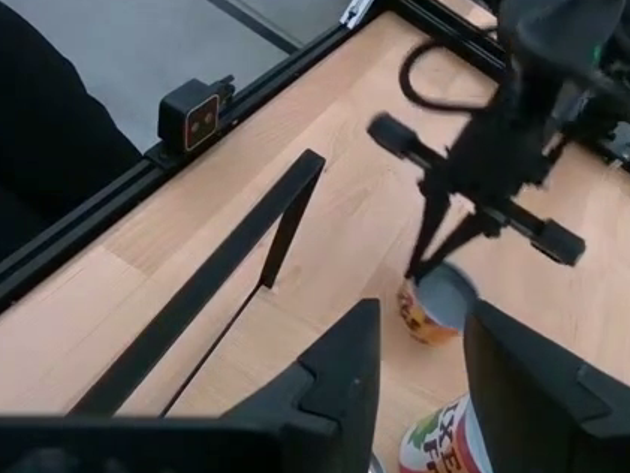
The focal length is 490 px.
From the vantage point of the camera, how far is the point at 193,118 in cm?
41.9

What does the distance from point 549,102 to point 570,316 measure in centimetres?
27.4

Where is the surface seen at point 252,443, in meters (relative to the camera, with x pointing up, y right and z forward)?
(-0.015, -0.004, 0.035)

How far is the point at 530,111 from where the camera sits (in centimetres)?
30.1

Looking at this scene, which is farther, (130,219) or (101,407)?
(130,219)

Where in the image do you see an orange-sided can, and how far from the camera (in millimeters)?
(442, 442), 255 millimeters

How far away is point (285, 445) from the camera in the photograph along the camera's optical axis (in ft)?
0.12

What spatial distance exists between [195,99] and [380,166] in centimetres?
20.1

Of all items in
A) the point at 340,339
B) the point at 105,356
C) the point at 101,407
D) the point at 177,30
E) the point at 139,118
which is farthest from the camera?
the point at 177,30

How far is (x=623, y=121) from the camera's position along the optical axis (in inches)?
26.08

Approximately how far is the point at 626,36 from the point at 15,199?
593 mm

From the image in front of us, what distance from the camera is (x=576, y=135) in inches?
26.13

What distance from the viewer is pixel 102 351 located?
0.34 m

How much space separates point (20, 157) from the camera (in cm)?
58.4

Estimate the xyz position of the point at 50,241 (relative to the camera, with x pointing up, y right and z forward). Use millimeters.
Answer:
(-4, -185, 368)

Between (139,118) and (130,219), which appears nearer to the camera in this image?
(130,219)

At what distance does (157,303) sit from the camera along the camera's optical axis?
1.199 ft

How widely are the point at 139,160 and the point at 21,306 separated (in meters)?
0.15
